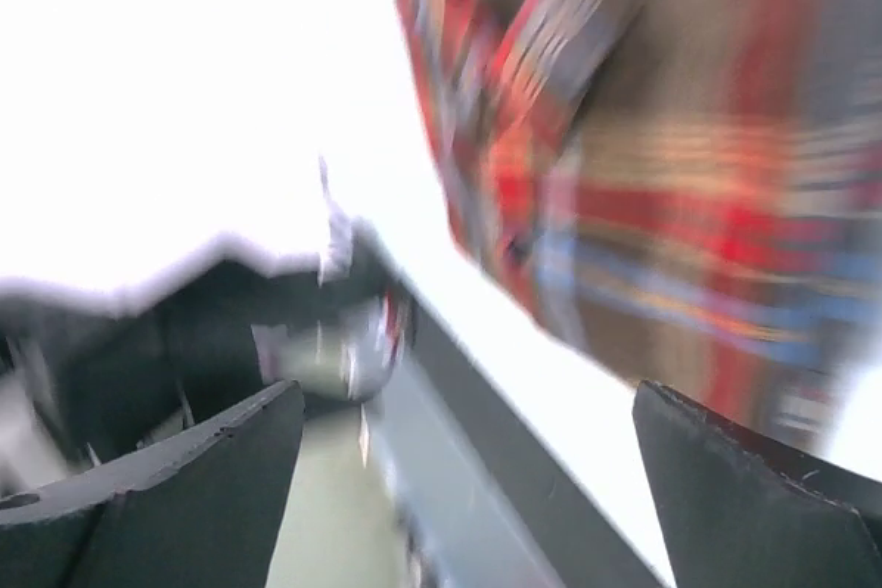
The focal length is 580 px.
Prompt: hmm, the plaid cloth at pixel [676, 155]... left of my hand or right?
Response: right

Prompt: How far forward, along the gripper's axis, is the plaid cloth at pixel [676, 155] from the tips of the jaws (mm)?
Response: 71

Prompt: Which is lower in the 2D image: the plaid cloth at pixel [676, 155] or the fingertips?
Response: the fingertips

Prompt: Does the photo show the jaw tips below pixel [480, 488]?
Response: no

